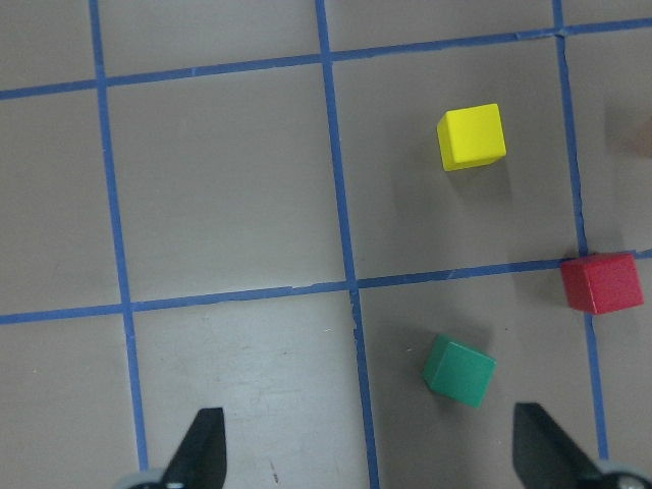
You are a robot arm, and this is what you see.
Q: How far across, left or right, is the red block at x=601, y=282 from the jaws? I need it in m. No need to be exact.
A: Right 0.24 meters.
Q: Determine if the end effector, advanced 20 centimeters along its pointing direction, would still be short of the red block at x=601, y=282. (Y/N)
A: Y.
